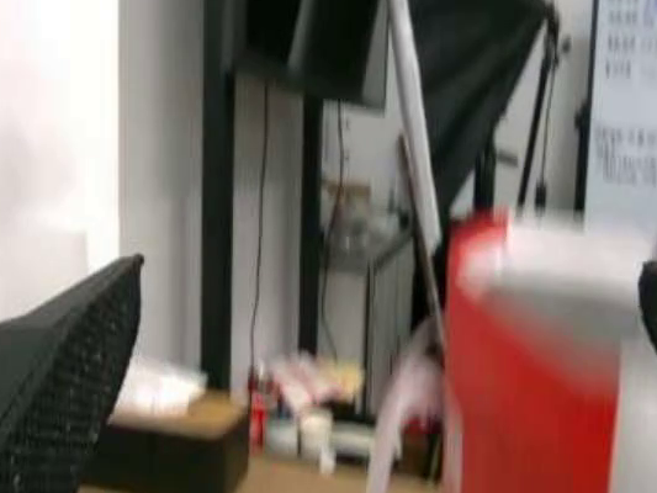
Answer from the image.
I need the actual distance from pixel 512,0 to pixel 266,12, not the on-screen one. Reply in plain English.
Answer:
The 3D distance between pixel 512,0 and pixel 266,12 comes to 2.2 ft.
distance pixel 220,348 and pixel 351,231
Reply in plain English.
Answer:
The Euclidean distance from pixel 220,348 to pixel 351,231 measures 3.2 ft.
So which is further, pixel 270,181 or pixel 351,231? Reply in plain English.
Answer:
Given pixel 270,181 and pixel 351,231, the farther one from the lens is pixel 351,231.
